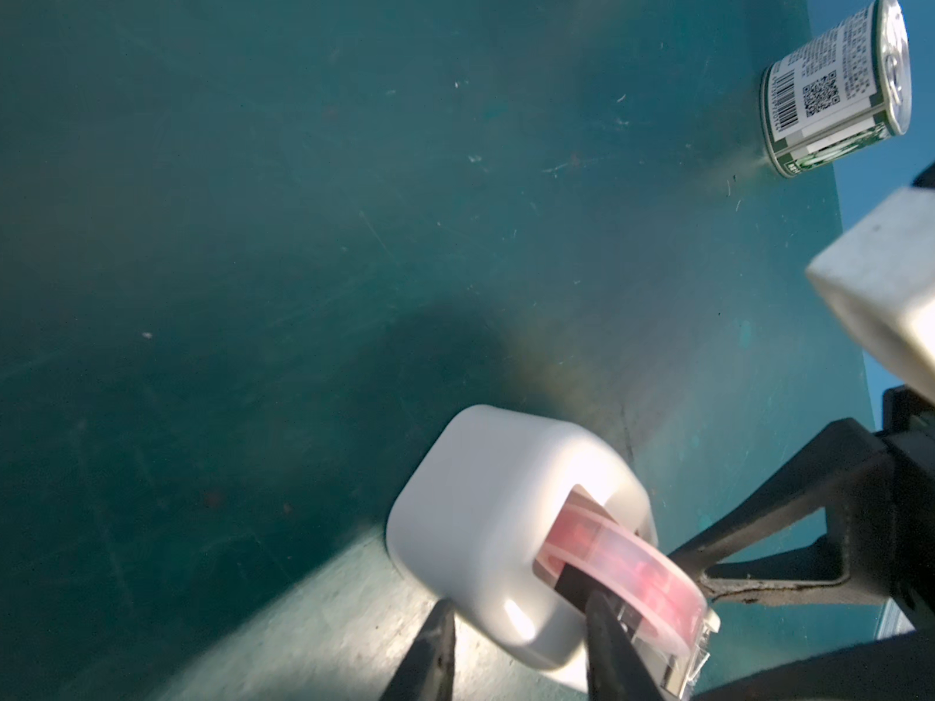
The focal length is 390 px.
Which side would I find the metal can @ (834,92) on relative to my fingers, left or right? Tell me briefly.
To reach the metal can @ (834,92), the hand has to go right.
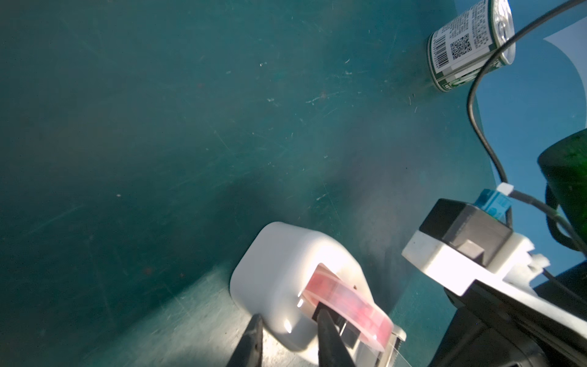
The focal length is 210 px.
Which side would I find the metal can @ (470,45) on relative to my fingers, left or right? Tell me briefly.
To reach the metal can @ (470,45), the hand has to go right.
